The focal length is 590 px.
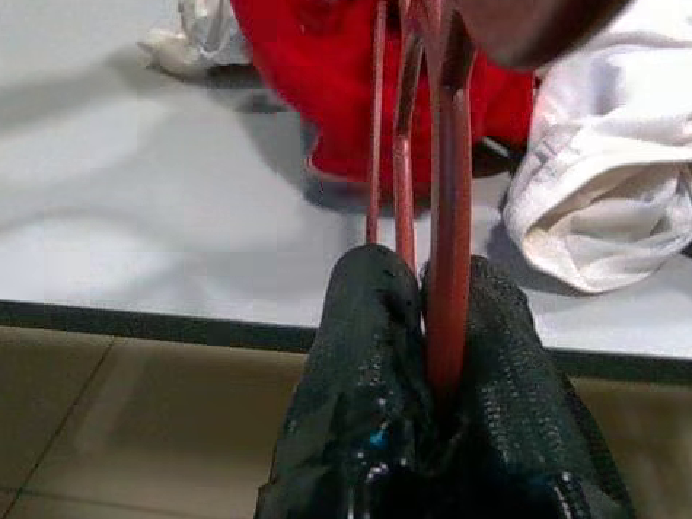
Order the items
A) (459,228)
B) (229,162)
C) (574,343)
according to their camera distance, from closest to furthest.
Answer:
(459,228) → (574,343) → (229,162)

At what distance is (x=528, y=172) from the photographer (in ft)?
0.796

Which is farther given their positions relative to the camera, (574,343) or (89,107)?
(89,107)

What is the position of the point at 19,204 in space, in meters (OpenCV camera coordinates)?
(-0.157, -0.027, 0.291)

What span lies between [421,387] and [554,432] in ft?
0.047

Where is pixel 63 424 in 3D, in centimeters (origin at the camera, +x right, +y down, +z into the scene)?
(-47.1, 27.5, 102.6)

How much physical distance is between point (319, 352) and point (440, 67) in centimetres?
3.6

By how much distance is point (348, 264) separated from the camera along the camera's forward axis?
0.083 metres

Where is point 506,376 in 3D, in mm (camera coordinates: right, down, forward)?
(17, 12, 63)

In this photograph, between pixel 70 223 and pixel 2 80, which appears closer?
pixel 70 223

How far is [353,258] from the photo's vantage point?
3.29 inches

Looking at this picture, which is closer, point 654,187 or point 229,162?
point 654,187

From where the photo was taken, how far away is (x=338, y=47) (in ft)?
0.901

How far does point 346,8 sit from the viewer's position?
10.76 inches

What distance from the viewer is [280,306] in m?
0.237

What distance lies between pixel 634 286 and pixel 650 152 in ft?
0.179

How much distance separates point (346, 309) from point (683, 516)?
1.018m

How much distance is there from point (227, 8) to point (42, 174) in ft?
0.506

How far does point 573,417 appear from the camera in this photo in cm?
6.1

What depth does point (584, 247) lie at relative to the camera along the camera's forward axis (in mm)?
232

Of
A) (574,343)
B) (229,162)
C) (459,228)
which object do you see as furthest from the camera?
(229,162)

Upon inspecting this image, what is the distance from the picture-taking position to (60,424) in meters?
1.027

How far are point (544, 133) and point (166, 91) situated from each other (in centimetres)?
24.7
